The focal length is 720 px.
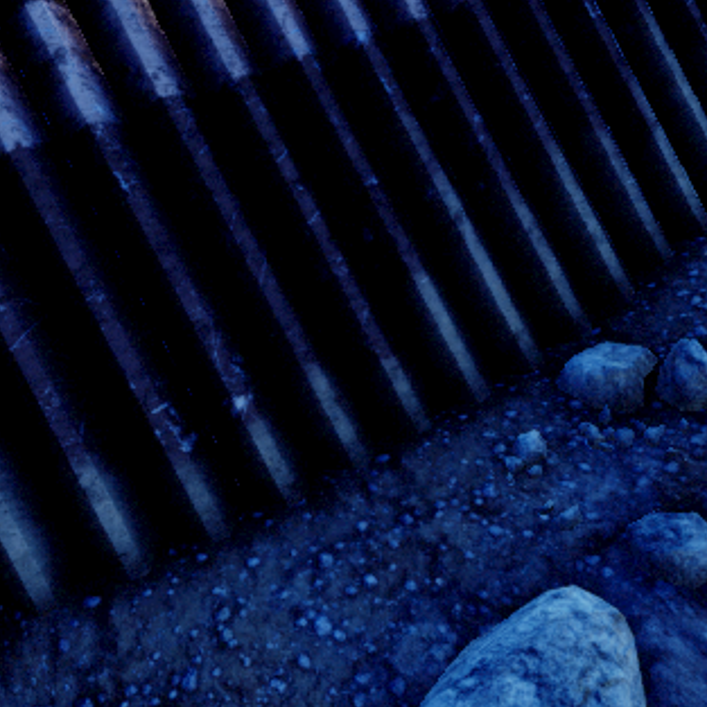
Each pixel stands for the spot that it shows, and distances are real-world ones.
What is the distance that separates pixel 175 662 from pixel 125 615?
19.6 inches

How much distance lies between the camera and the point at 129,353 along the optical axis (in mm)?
4602

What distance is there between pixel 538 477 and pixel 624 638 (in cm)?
165

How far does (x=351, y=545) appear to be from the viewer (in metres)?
4.23

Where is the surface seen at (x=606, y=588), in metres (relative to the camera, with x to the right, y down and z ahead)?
(1.27, 1.17, 3.48)

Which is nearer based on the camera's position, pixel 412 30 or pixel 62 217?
pixel 62 217

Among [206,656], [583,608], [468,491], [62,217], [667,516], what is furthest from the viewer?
[62,217]

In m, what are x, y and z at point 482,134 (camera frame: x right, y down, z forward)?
(0.99, -1.66, 5.44)

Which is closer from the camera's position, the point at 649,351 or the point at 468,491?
the point at 468,491

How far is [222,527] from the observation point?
4.54 metres

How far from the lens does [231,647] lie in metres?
3.85

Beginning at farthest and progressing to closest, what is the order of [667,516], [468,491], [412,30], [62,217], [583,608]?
[412,30] > [62,217] > [468,491] > [667,516] > [583,608]

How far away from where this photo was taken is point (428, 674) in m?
3.43

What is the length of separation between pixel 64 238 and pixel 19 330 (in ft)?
2.07

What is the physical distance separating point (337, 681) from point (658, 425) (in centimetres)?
237

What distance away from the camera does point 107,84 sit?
16.4 feet

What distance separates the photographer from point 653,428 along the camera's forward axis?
422 centimetres

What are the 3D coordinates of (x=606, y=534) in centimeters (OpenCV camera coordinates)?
(136, 97, 376)

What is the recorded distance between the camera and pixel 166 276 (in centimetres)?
474

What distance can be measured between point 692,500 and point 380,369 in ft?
7.04

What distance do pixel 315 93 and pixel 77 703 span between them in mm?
4048

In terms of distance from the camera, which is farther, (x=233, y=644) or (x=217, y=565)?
(x=217, y=565)

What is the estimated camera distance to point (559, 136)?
5764 millimetres
